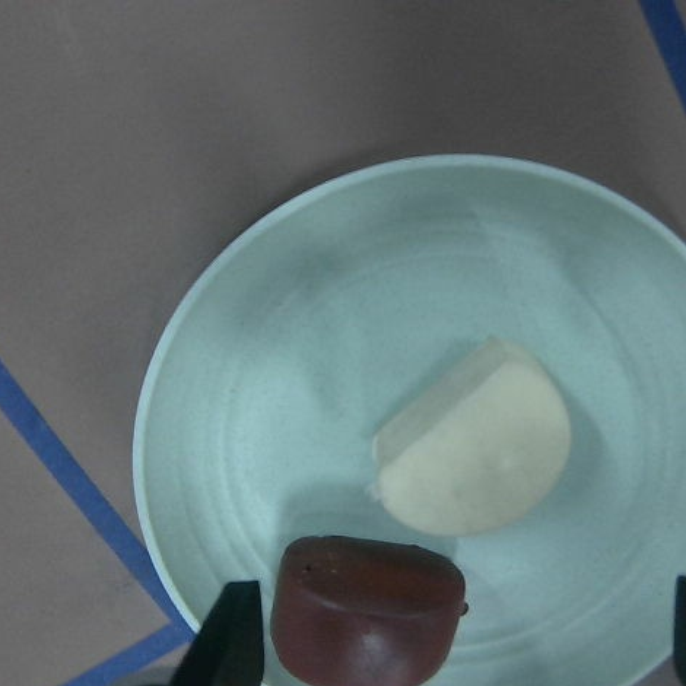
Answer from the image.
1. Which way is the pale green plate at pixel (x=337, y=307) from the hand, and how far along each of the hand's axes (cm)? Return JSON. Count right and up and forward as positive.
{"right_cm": -3.6, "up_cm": 6.6, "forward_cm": 6.5}
